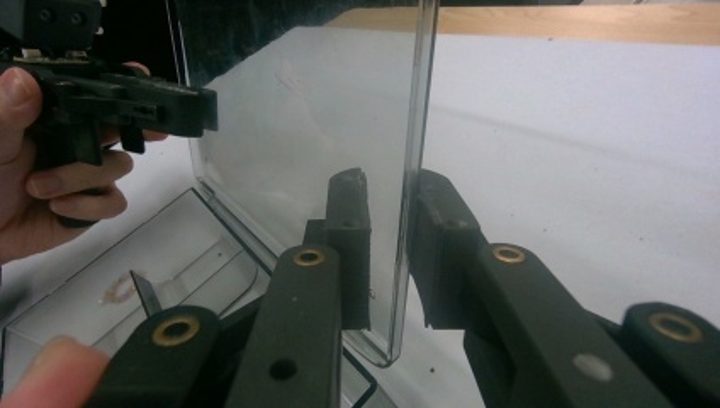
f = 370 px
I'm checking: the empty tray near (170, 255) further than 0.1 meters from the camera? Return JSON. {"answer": true}
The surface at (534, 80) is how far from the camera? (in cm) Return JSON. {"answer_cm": 26.4}
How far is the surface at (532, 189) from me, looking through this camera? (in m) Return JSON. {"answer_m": 0.197}
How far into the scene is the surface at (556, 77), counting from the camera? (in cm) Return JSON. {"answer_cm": 25.8}
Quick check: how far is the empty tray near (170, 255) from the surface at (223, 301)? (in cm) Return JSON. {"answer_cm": 5.3}
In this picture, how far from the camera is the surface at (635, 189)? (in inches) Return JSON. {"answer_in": 7.0}
